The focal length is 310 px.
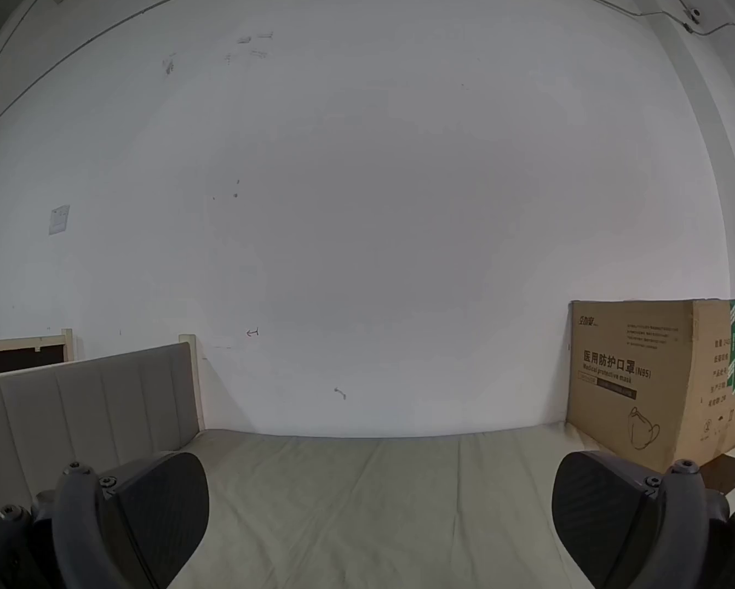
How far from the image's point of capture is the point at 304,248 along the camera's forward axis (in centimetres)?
112.2

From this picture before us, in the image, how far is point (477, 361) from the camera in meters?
1.08

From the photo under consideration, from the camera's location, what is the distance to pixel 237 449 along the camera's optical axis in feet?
3.02

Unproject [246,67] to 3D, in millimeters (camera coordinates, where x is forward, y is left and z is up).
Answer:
(1167, 592, 1090)

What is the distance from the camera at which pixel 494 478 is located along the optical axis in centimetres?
70.5

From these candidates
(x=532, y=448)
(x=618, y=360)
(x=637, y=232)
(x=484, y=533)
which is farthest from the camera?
(x=637, y=232)

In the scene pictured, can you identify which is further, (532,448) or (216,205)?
(216,205)

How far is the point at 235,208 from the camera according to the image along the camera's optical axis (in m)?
1.14

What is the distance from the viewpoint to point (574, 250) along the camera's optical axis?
108.1 centimetres

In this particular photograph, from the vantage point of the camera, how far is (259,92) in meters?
1.16

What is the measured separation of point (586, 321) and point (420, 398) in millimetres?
696

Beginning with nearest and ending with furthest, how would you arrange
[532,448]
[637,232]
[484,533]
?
1. [484,533]
2. [532,448]
3. [637,232]

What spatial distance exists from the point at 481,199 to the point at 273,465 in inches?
46.27

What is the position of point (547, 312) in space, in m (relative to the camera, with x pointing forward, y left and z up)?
(1.079, -0.700, -0.067)

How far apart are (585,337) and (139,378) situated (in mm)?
1526

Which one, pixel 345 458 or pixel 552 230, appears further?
pixel 552 230

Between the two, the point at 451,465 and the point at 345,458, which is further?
the point at 345,458

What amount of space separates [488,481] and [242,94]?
1734mm

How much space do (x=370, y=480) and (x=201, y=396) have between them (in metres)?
0.78

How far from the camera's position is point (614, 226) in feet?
3.52

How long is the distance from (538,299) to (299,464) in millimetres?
1033

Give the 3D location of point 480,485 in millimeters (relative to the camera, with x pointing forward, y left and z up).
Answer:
(680, -293, -501)

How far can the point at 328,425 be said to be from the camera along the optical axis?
3.588 ft
